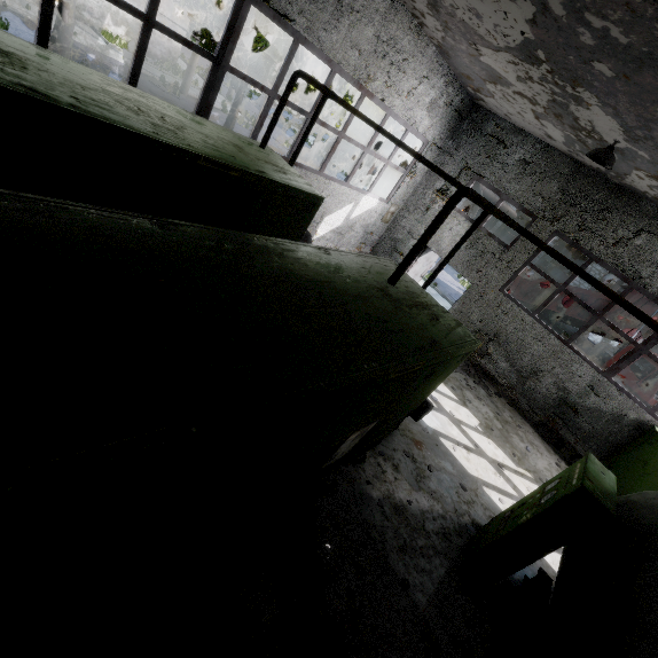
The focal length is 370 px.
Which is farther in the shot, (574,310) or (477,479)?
(574,310)

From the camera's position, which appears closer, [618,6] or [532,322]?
[618,6]

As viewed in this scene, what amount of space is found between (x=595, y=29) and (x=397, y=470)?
7298 mm

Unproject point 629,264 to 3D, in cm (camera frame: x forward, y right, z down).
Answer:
(1044, 855, -184)

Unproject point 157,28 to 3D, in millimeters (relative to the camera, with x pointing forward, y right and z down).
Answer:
(6084, -2891, -5067)

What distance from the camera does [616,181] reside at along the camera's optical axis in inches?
411

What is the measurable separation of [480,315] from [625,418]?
5.02 m

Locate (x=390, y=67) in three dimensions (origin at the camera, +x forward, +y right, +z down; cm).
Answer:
(947, 159, -684)

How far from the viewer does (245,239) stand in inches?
146

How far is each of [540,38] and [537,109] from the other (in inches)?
151

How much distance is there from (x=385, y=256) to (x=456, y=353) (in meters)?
11.0

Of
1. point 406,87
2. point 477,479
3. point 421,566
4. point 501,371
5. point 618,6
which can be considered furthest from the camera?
point 501,371

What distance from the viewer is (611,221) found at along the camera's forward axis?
34.8 ft

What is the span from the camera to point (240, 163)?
18.6 ft

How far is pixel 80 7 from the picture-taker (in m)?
21.2

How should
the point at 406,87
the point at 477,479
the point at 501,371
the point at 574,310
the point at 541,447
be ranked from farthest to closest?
1. the point at 574,310
2. the point at 501,371
3. the point at 541,447
4. the point at 406,87
5. the point at 477,479

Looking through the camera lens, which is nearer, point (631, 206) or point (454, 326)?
point (454, 326)

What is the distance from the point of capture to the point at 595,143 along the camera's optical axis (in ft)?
28.5

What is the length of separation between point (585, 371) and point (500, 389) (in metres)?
2.55

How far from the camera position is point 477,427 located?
32.8 feet

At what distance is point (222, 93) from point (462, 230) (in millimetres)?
27208

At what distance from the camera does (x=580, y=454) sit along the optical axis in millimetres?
11485

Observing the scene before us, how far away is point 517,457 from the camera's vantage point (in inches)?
393
